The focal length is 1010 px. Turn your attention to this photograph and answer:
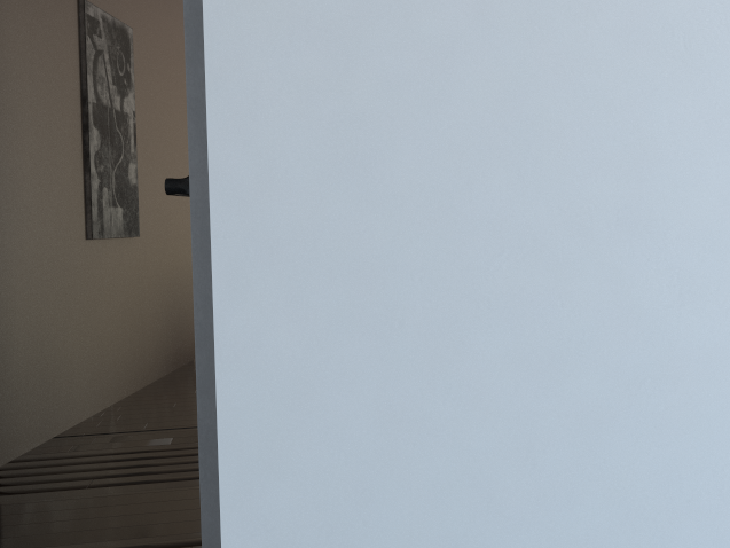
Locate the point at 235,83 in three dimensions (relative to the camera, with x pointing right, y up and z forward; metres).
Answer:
(-0.13, 0.19, 1.01)

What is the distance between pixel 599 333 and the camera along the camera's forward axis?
99 cm

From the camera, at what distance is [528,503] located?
1.01 meters

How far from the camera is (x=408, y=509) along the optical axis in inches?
40.0

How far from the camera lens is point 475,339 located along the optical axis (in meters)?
1.00

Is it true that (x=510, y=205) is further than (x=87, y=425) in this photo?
No

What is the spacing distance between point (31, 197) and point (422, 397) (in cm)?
378

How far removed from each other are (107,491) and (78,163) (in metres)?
1.93

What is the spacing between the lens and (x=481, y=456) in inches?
39.7

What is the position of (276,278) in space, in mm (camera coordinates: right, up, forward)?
(-85, -3, 1014)

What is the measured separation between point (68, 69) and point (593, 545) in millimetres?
4404

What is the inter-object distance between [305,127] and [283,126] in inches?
0.8

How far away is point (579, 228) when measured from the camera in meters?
0.99

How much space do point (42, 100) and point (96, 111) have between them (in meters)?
0.60

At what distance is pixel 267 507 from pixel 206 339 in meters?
0.63

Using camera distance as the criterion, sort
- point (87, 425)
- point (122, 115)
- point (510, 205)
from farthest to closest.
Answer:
point (122, 115) → point (87, 425) → point (510, 205)

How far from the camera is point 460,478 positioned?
3.32 feet

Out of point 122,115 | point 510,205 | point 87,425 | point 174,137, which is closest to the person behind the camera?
point 510,205

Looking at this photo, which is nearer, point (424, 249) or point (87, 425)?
point (424, 249)

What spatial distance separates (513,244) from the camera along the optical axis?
3.27ft

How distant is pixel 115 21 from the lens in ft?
18.1

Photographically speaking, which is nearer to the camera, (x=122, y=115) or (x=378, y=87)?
(x=378, y=87)

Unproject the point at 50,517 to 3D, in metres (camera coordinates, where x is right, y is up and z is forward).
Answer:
(-0.97, -0.76, 3.37)
